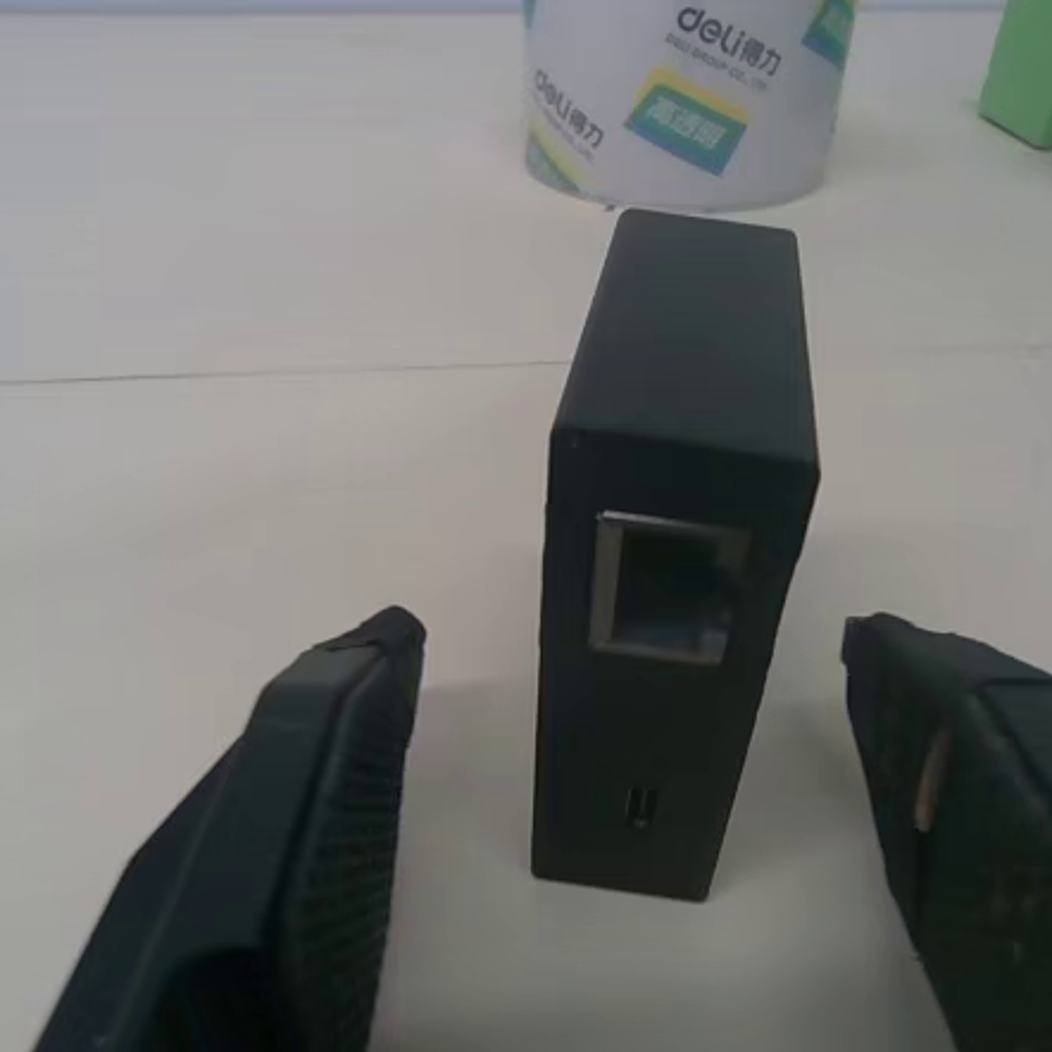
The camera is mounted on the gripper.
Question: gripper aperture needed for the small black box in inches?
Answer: Approximately 0.8 inches

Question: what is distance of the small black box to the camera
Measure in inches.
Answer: Approximately 3.1 inches

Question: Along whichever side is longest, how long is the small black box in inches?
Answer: Approximately 3.3 inches

